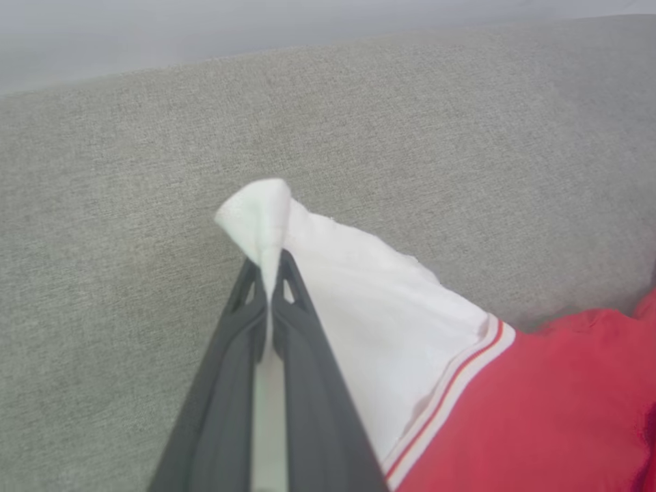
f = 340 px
<question>Depth reading at the spot at (538, 361)? Give it in mm. Return JSON.</question>
<answer>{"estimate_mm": 213}</answer>
<question>Any idea how far the spot at (160, 262) is from the spot at (57, 172)? Give it in mm. Return JSON.</question>
<answer>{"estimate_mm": 91}</answer>
<question>From where this photo was taken, how far away is the spot at (207, 158)? Give it in mm. Return JSON.</question>
<answer>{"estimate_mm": 212}</answer>
<question>Which is closest to the camera between the spot at (57, 172) and the spot at (431, 126)? Return JSON.</question>
<answer>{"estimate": "spot at (57, 172)"}</answer>
<question>distance the spot at (381, 139) and the spot at (431, 126)
Give it in mm. Return JSON.</question>
<answer>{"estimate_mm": 45}</answer>
<question>ok so the spot at (160, 262) and the spot at (381, 139), which one is further away from the camera in this shot
Return JSON.</question>
<answer>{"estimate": "spot at (381, 139)"}</answer>
<question>What's the depth of the spot at (397, 19) in this frame? Give it in mm. Return JSON.</question>
<answer>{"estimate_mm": 444}</answer>
